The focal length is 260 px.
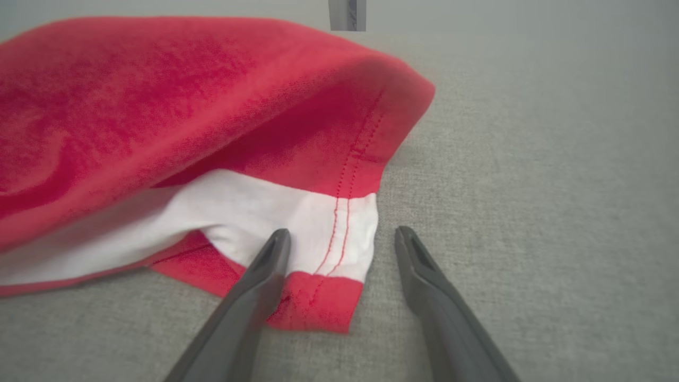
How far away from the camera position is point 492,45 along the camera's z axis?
206 millimetres

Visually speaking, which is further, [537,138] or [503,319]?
[537,138]

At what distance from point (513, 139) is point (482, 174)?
3.4cm

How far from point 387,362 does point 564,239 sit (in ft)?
0.26

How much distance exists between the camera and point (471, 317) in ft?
0.21

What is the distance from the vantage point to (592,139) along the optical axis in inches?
5.03

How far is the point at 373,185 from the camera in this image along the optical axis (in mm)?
113

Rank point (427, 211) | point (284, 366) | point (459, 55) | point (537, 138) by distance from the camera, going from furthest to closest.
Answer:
point (459, 55), point (537, 138), point (427, 211), point (284, 366)

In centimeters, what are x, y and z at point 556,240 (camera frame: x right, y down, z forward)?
(8.1, 1.0, 9.4)

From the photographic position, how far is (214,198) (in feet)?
0.34

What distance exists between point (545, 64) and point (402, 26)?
40.0cm

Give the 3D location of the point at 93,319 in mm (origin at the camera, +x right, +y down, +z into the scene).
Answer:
(-83, 36, 85)

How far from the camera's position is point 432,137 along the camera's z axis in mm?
130

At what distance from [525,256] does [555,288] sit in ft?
0.04

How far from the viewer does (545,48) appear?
0.663ft

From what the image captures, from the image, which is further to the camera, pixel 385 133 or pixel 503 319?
pixel 385 133

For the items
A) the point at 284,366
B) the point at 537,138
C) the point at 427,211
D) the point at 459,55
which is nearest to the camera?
the point at 284,366

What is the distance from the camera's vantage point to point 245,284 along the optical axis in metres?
0.07

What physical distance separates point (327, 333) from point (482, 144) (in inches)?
4.42

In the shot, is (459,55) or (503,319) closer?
(503,319)

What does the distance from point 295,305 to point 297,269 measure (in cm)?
1.4

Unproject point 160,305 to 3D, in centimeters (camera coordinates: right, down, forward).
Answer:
(-6.3, 3.3, 9.1)

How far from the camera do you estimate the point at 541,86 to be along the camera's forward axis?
0.16m
